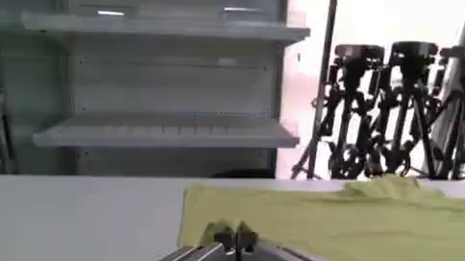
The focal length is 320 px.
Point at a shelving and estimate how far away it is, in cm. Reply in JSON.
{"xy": [111, 130], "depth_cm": 114.1}
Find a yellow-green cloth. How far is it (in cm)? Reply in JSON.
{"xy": [433, 245], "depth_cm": 40.4}
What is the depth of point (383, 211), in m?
0.485
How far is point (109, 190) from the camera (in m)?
0.519
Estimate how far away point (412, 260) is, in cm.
37.1
